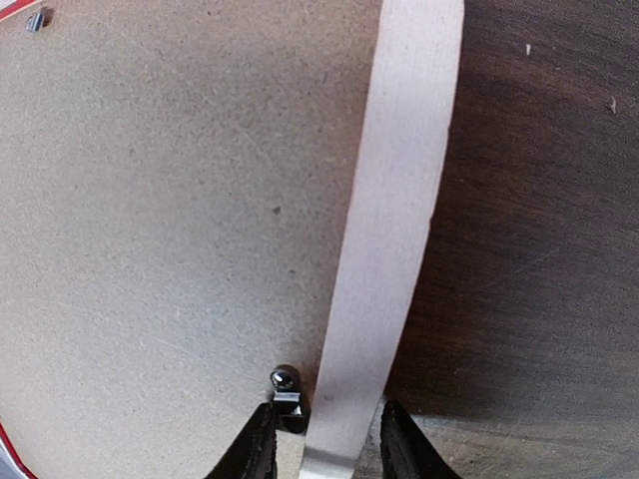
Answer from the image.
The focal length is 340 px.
Which object lies further away from the lens, the metal clip at pixel (285, 384) or point (489, 29)?
The metal clip at pixel (285, 384)

Which of point (442, 270) and point (80, 383) is at the front, depth-wise?
Point (442, 270)

Say which is nearer to the lens: point (146, 121) or point (399, 102).
Point (399, 102)

I want to know how far point (286, 108) is from the camera.
8.2 centimetres

How far is the metal clip at pixel (285, 384) away from point (442, 270)?
5.9 centimetres

i need the depth for point (278, 378)
9.9 centimetres

How far is point (146, 121) from point (80, 383)?
13.2 centimetres

